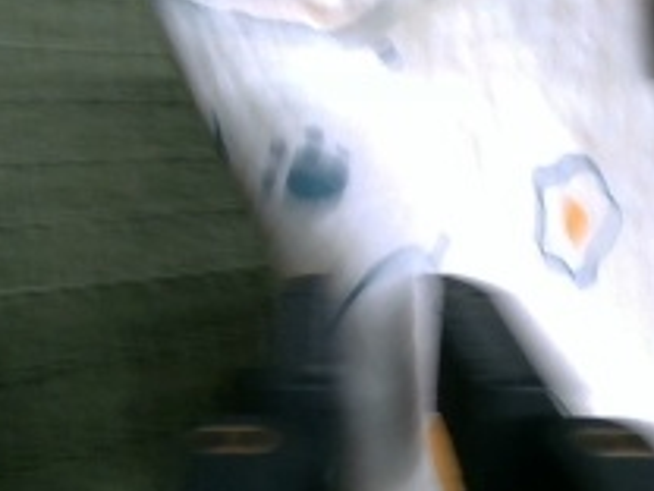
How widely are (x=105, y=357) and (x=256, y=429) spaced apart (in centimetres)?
16.6

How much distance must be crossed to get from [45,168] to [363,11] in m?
0.145

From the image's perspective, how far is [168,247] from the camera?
24.7cm

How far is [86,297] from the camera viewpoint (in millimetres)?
227

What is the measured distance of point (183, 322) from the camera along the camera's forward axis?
0.237 metres

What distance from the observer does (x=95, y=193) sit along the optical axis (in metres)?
0.246

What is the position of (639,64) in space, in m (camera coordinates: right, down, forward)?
(0.078, -0.045, 0.173)

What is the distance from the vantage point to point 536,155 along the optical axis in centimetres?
16.5

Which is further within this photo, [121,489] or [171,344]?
[171,344]

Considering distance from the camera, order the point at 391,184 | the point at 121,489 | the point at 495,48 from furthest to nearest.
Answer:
1. the point at 121,489
2. the point at 495,48
3. the point at 391,184

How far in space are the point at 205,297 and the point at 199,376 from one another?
2.9cm

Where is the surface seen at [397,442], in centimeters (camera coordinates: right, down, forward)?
(1.0, 2.9, 9.9)

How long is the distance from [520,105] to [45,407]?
162 mm

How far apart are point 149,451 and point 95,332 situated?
43 mm

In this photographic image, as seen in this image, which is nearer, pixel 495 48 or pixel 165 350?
pixel 495 48

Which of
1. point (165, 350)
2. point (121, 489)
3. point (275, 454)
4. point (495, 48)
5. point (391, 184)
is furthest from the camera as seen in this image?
point (165, 350)

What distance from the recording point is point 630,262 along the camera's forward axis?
0.573ft

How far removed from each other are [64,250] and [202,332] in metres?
0.054

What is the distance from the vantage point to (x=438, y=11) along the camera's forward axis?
154mm

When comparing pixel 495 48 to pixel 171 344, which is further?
pixel 171 344

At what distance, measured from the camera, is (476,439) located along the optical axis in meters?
0.077

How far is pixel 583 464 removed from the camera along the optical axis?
63 mm

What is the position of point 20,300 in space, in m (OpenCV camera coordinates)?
(-0.099, 0.018, 0.218)
